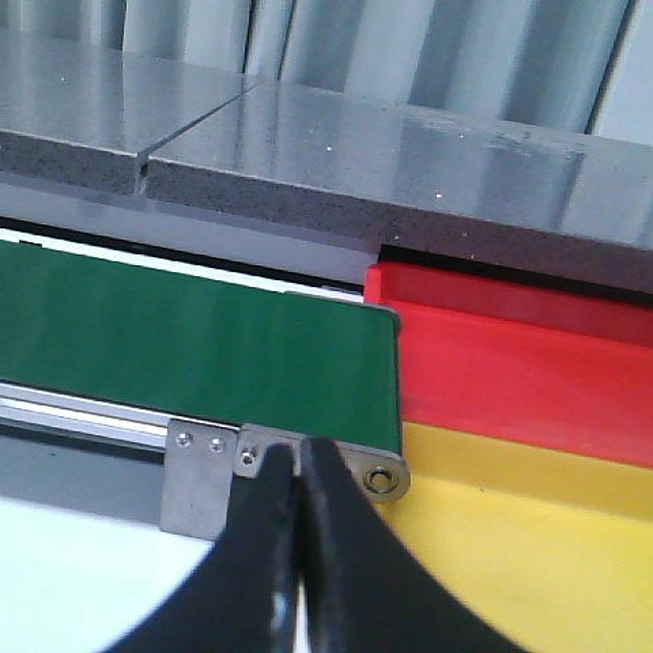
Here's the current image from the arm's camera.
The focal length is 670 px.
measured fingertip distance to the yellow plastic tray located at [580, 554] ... 12.0 inches.
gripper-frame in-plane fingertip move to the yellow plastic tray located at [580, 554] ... Right 5.8 inches; down 7.0 inches.
